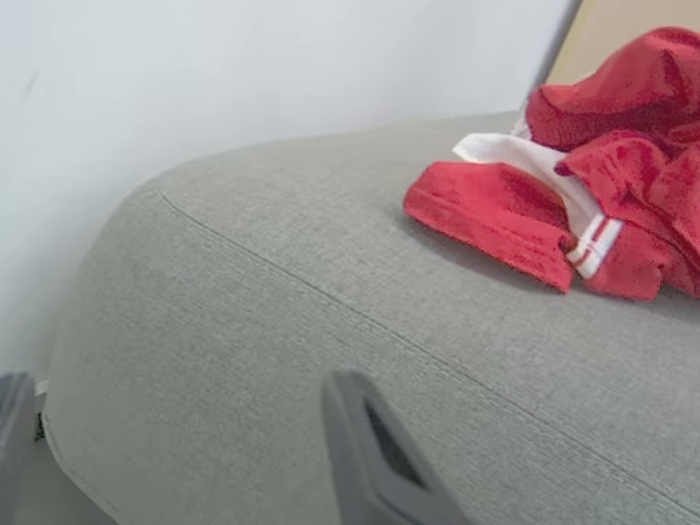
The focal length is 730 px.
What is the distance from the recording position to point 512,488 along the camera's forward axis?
1.120 ft

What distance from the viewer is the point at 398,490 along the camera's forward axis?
0.094 meters

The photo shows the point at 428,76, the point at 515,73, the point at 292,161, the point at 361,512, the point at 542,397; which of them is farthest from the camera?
the point at 515,73

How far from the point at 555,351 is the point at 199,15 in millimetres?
380

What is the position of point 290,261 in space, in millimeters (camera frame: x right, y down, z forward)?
(-32, -1, 405)

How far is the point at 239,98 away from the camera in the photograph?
678mm

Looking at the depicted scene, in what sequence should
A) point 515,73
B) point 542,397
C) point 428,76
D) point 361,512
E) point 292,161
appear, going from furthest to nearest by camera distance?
1. point 515,73
2. point 428,76
3. point 292,161
4. point 542,397
5. point 361,512

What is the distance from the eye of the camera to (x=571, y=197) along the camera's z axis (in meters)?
0.438

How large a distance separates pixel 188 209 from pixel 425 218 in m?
0.135

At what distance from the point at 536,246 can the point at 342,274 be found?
3.98 inches

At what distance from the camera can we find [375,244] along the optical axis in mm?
423

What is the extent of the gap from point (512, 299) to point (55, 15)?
32.8cm

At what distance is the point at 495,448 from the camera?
0.349 metres

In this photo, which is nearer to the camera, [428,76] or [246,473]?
[246,473]

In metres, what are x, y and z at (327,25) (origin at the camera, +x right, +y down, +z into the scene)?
(-0.025, -0.226, 0.752)

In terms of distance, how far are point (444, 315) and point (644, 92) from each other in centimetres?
16.2

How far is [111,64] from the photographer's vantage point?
20.52 inches

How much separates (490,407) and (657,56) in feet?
0.663

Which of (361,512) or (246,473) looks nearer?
(361,512)

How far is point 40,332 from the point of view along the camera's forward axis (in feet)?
1.851

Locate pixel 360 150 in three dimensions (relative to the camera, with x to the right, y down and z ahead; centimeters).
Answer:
(0.5, -7.7, 54.0)

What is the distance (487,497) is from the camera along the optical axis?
13.48 inches

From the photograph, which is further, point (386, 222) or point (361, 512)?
point (386, 222)
